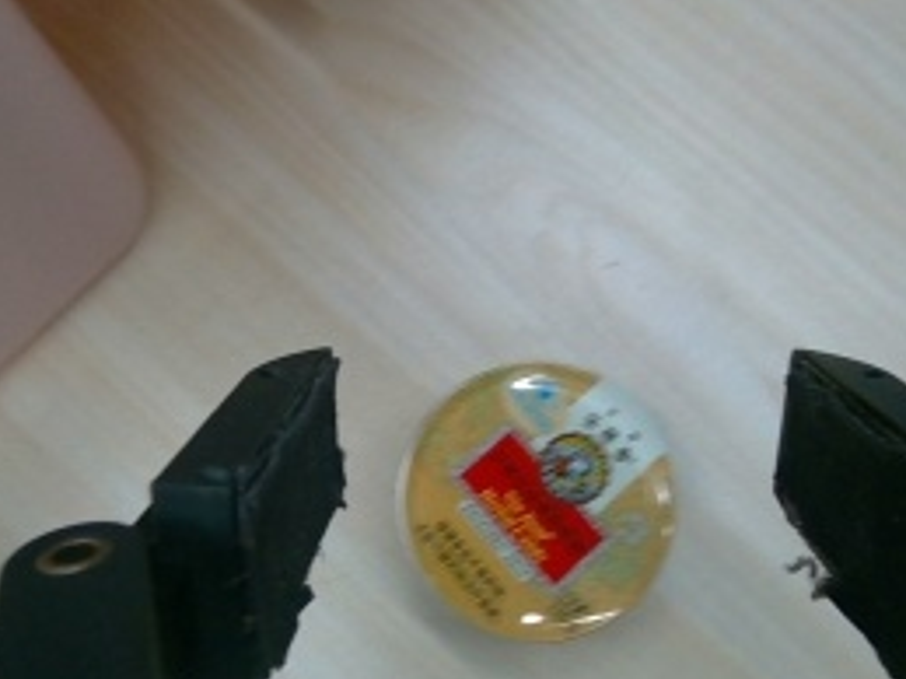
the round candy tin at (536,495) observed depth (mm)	191
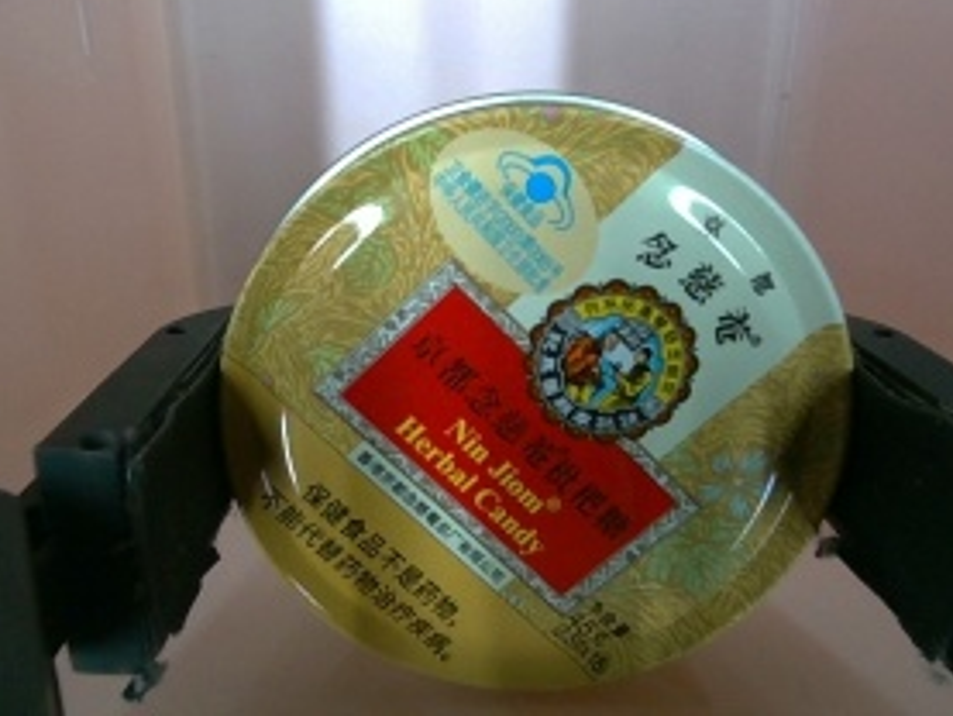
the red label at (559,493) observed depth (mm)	73
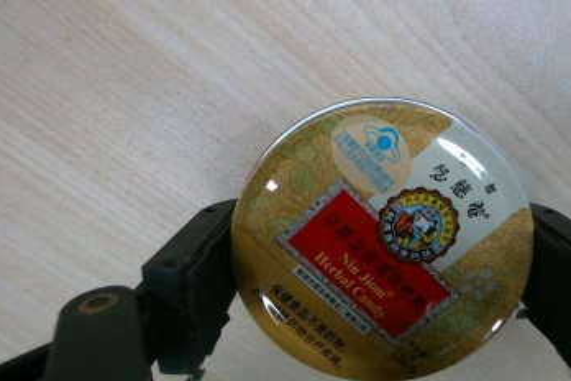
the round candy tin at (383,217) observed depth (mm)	70
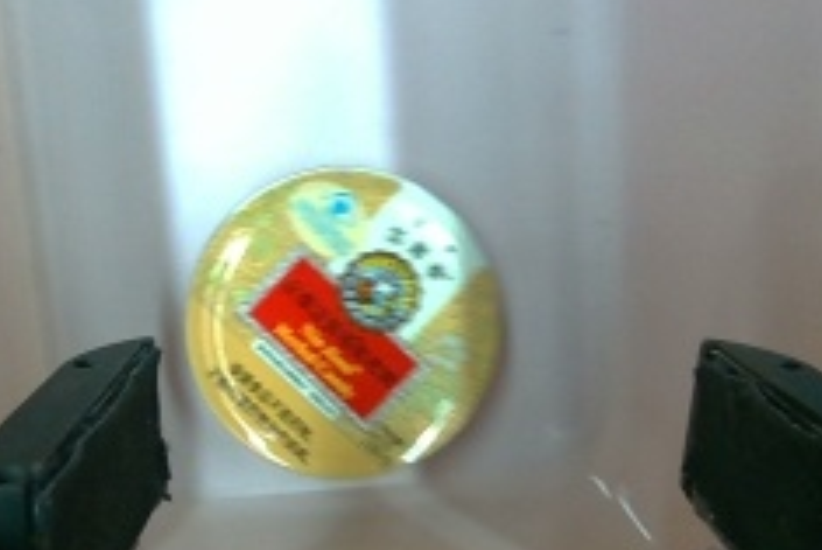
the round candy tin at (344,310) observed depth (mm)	166
